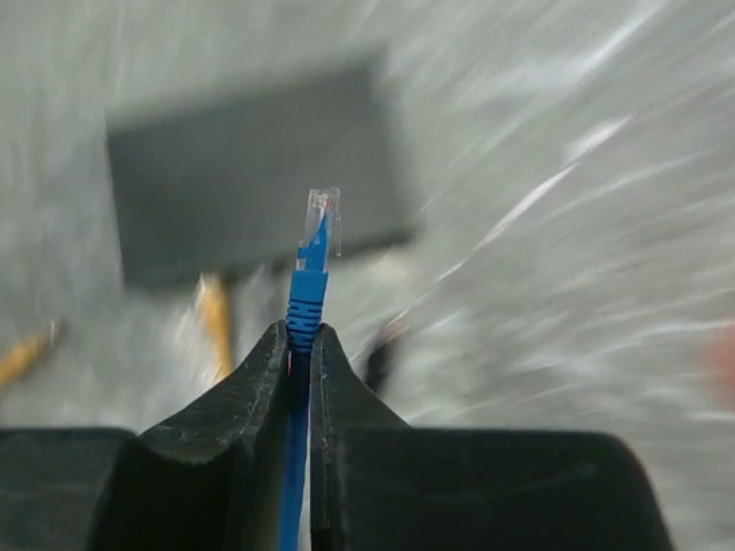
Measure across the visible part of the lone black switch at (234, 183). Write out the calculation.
True size ≈ 15.5 cm
Edge pixels: (115, 211), (400, 146)
Apparent size = √((400 − 115)² + (211 − 146)²) = 292 px
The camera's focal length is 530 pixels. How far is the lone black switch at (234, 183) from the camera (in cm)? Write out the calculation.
Distance from the camera = focal length × true size ÷ apparent size = 530 × 15.5 ÷ 292 = 28.1 cm
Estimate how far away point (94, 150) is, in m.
0.321
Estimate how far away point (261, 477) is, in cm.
7.0
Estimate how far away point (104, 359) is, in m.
0.302
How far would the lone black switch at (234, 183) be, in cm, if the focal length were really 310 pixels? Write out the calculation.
Distance from the camera = focal length × true size ÷ apparent size = 310 × 15.5 ÷ 292 = 16.5 cm
